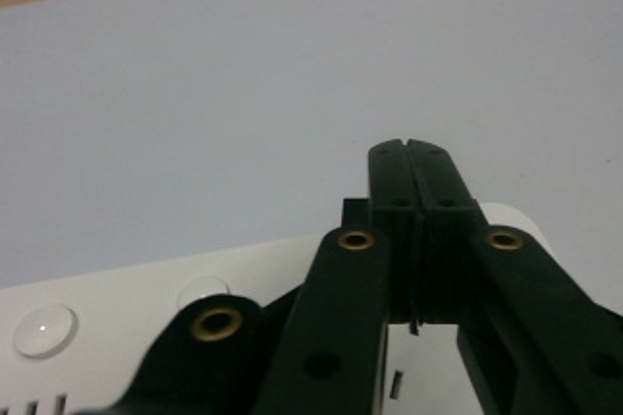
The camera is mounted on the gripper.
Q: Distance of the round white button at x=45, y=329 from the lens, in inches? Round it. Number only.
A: 4
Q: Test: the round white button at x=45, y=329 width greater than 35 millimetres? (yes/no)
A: No.
